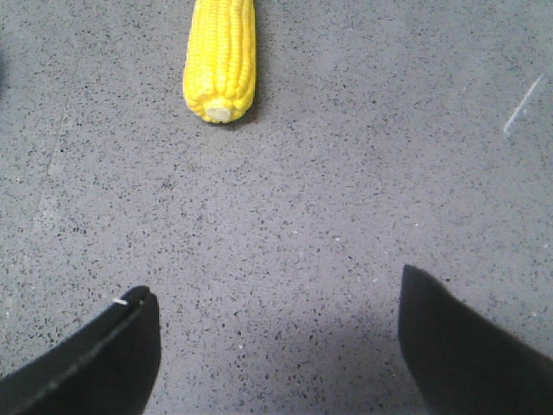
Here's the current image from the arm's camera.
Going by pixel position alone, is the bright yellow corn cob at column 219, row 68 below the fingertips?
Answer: no
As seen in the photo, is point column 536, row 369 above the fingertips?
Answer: no
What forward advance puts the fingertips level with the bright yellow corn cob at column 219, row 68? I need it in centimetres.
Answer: ~20.6 cm
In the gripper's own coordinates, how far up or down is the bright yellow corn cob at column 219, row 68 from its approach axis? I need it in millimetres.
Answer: 51 mm up
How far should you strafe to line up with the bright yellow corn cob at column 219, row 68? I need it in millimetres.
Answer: 41 mm left
